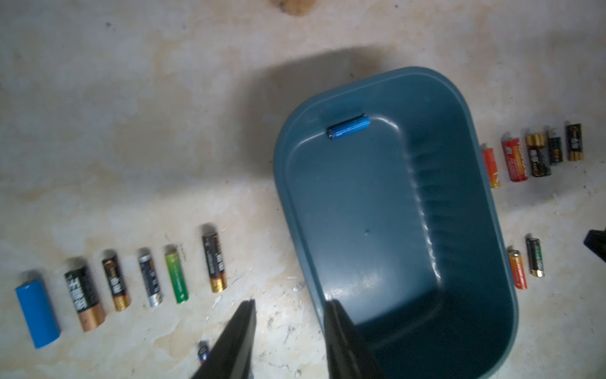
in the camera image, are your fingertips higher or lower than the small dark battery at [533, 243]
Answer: lower
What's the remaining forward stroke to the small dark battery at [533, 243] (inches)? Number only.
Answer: 5.5
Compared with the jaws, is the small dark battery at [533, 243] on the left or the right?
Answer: right
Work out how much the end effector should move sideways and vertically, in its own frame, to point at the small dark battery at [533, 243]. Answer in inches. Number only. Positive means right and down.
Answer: 11.4, 3.3
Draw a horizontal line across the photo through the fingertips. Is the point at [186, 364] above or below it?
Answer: below
